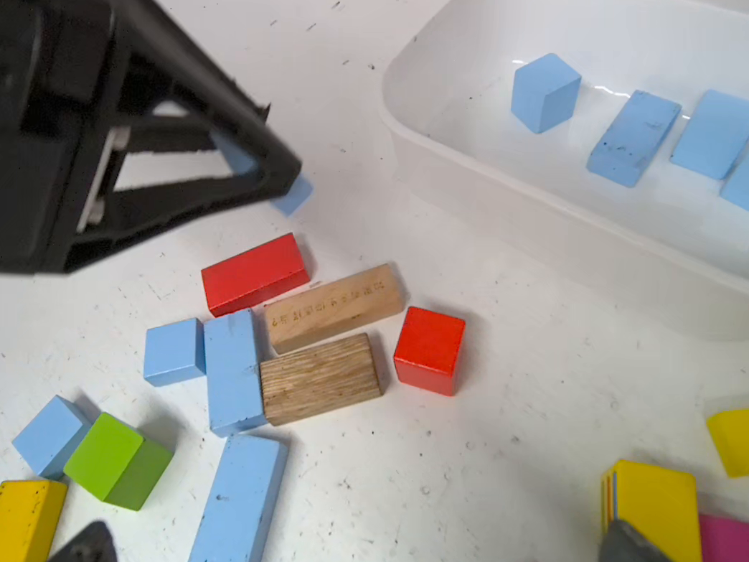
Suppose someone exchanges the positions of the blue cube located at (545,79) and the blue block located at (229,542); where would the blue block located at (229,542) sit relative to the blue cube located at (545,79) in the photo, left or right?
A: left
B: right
B: right
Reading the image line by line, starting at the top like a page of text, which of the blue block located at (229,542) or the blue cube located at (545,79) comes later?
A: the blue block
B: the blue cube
A: the blue block
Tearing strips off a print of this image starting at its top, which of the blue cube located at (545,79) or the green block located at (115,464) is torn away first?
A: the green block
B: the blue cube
B: the blue cube
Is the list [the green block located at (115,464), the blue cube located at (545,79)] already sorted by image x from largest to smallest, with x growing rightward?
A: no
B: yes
A: no
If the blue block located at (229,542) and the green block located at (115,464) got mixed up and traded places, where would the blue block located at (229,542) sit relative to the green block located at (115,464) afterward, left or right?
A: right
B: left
B: left
